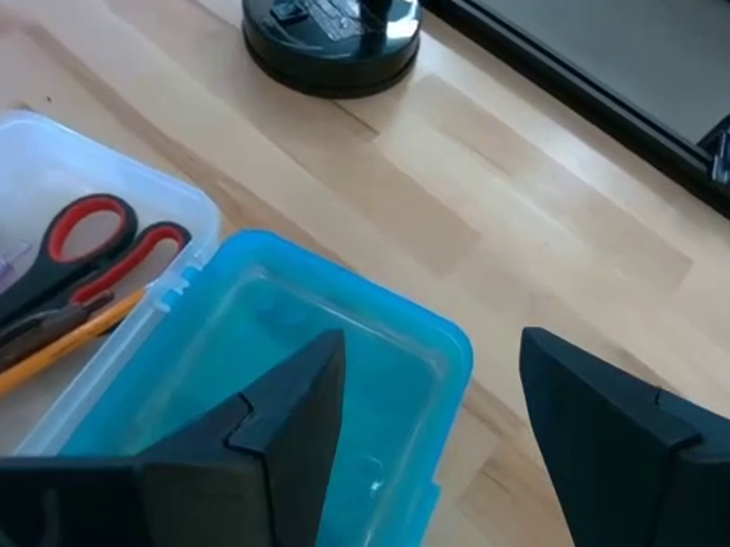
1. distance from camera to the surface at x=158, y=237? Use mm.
258 millimeters
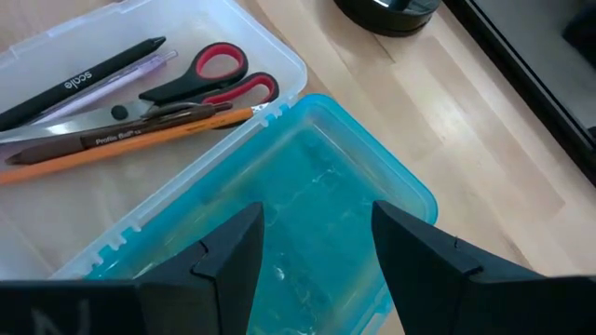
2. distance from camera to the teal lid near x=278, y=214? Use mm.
219 millimeters
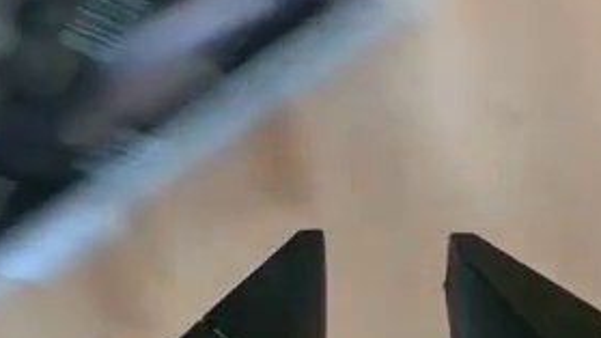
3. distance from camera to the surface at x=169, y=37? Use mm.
193 millimeters
